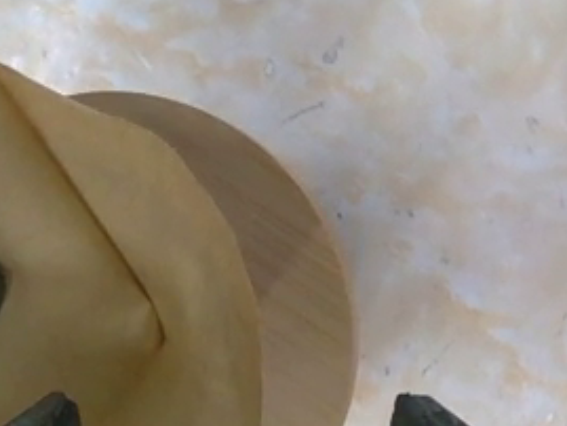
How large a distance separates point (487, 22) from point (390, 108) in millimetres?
47

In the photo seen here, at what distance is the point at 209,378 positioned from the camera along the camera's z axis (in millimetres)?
169

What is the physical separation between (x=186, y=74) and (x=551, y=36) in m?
0.139

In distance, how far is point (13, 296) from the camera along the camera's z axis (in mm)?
185

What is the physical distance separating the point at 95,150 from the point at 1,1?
0.834ft

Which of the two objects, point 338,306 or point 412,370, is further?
point 412,370

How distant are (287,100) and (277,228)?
15.4cm

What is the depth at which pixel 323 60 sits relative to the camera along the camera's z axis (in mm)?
356

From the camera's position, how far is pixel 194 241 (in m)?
0.156

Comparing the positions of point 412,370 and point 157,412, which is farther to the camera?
point 412,370

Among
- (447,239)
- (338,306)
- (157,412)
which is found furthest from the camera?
(447,239)

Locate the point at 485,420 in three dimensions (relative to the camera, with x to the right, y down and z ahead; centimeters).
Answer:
(7.7, 7.9, 34.2)

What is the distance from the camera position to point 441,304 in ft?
1.135

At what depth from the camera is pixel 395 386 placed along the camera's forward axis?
0.348 metres

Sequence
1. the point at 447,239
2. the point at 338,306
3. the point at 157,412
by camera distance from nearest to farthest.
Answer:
the point at 157,412 → the point at 338,306 → the point at 447,239

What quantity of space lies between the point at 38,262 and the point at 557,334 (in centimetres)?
22.1

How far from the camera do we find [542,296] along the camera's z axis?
340 millimetres

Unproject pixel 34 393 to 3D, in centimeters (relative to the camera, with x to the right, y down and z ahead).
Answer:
(-5.3, 3.9, 19.2)

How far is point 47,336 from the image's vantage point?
18.9cm

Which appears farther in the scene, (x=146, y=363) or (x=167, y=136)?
(x=167, y=136)

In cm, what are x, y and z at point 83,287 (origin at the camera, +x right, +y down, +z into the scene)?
(-4.1, 1.5, 18.5)

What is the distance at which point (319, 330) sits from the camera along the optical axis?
0.209m
